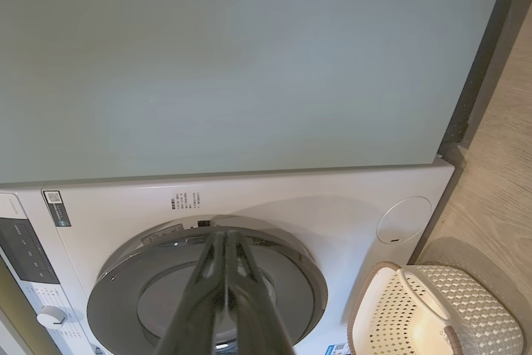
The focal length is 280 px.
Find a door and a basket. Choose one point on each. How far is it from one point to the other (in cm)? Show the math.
Door: at (138, 297), depth: about 52.7 cm
Basket: at (480, 319), depth: about 38.1 cm
Offset across the image: about 53.2 cm
Depth offset = 52.7 - 38.1 = 14.6 cm
Straight-line distance = sqrt(offset across the image^2 + depth offset^2) = sqrt(53.2^2 + 14.6^2) = 55.2 cm
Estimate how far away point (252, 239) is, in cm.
44.1
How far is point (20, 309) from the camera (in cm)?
54.0
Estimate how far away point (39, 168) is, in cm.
37.1
